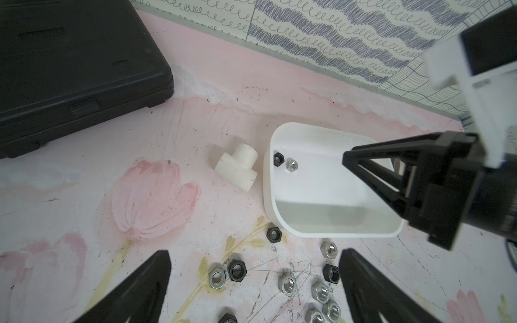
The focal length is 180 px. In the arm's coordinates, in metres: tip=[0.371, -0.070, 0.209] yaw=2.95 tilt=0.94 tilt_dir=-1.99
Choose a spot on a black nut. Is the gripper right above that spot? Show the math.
Black nut: at (237, 271)
Going straight down, the gripper lands at: (218, 252)
Error right in the picture ≈ 0.030 m
Error up in the picture ≈ -0.023 m
Picture right, in the arm's axes = (cos(yaw), sin(yaw)) = (cos(2.95), sin(2.95)) = (-0.982, 0.190)
Picture up, in the arm's axes = (-sin(yaw), cos(yaw)) = (-0.190, -0.982)
Move = error right × picture right + error up × picture up = 0.030 × (-0.982, 0.190) + (-0.023) × (-0.190, -0.982) = (-0.025, 0.028) m
New position = tip + move = (0.371, -0.070) + (-0.025, 0.028) = (0.346, -0.042) m
Length of the move = √((-0.025)² + 0.028²) = 0.038 m
Lined up (within 0.02 m)? 0.038 ≥ 0.02, so no
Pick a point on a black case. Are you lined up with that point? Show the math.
Black case: at (85, 69)
Going straight down, the gripper lands at: (218, 252)
Error right in the picture ≈ -0.195 m
Error up in the picture ≈ 0.204 m
Picture right, in the arm's axes = (cos(yaw), sin(yaw)) = (cos(2.95), sin(2.95)) = (-0.982, 0.190)
Picture up, in the arm's axes = (-sin(yaw), cos(yaw)) = (-0.190, -0.982)
Move = error right × picture right + error up × picture up = -0.195 × (-0.982, 0.190) + 0.204 × (-0.190, -0.982) = (0.153, -0.237) m
New position = tip + move = (0.371, -0.070) + (0.153, -0.237) = (0.524, -0.307) m
Length of the move = √(0.153² + (-0.237)²) = 0.282 m
Lined up (within 0.02 m)? 0.282 ≥ 0.02, so no
